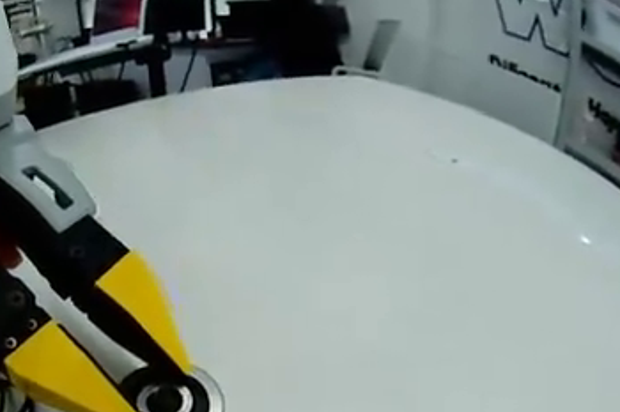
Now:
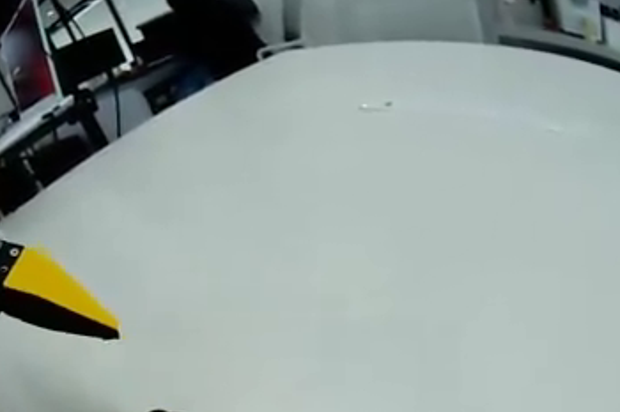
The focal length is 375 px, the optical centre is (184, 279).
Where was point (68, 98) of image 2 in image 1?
[147, 36]
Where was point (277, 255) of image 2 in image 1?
[316, 253]
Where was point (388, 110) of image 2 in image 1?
[450, 166]
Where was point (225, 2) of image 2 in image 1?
[321, 10]
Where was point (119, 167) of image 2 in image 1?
[175, 119]
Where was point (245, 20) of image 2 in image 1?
[333, 34]
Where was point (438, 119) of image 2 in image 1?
[494, 193]
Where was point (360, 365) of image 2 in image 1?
[373, 385]
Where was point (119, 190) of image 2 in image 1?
[169, 139]
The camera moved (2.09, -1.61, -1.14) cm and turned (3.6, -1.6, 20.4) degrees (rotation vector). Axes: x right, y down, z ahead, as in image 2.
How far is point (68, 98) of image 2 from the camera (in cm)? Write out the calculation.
In image 1: (147, 36)
Lens distortion: too large to triangulate
Estimated depth ~ 57.2 cm
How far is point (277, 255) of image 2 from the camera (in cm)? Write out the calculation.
In image 1: (316, 253)
Lens distortion: too large to triangulate
Estimated depth ~ 23.5 cm
